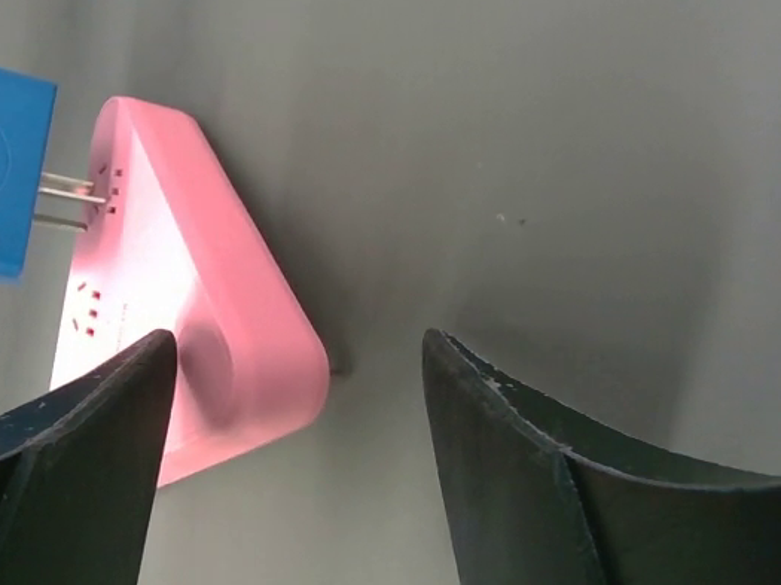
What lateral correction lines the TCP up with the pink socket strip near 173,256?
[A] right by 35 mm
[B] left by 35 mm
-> [B] left by 35 mm
